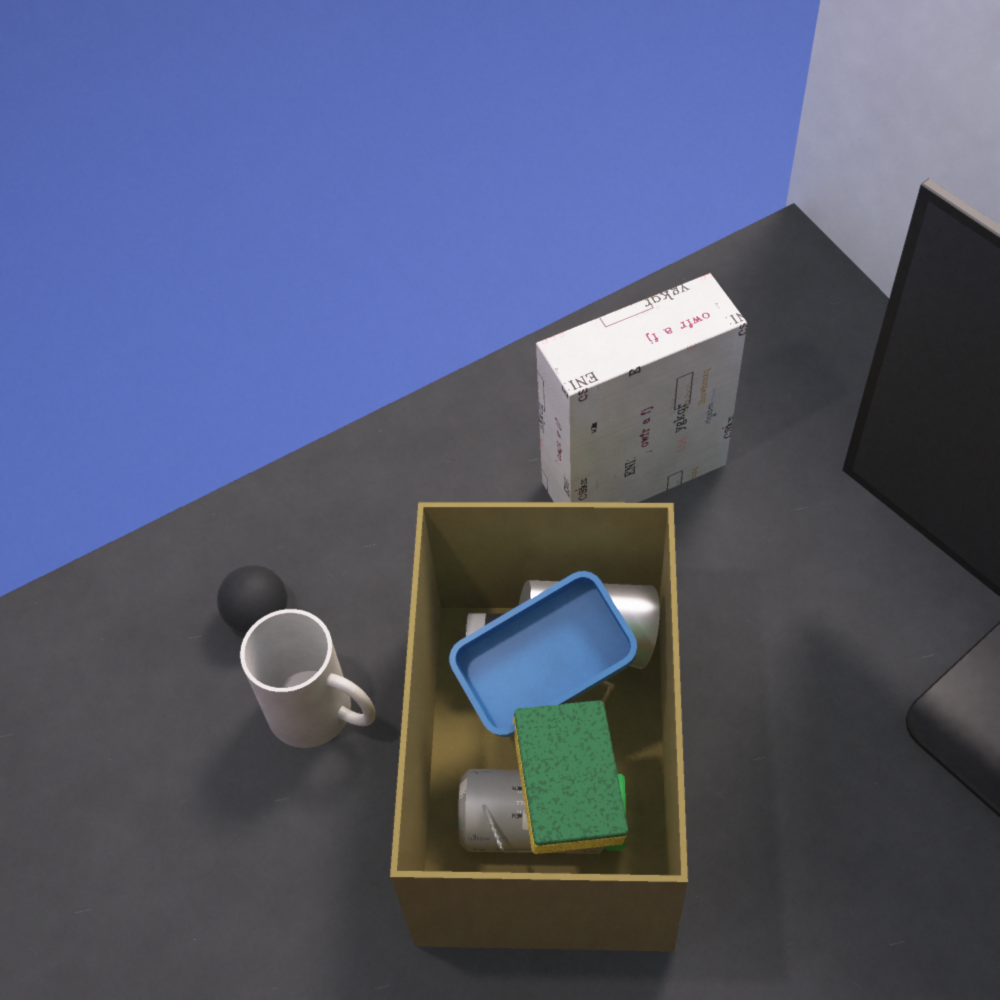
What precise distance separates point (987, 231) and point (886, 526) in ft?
1.50

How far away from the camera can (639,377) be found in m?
1.16

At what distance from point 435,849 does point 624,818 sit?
191mm

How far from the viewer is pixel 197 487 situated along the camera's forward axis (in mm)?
2285

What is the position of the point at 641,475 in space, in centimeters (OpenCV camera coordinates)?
(12.7, -2.2, 128.3)

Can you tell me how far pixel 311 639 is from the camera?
46.66 inches

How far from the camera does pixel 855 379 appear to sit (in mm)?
1384

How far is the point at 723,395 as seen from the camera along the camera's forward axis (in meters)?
1.24

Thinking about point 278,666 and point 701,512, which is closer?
point 278,666

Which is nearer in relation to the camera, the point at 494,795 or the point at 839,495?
the point at 494,795

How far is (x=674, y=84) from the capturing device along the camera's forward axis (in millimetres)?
2733

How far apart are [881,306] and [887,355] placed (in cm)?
41.9

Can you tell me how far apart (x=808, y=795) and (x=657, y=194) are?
5.329 feet

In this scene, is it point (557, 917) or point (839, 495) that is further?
point (839, 495)

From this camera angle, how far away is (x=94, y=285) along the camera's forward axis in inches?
99.54

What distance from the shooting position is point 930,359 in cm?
99.8

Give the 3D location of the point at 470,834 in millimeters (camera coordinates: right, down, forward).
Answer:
(-23, 257, 1103)
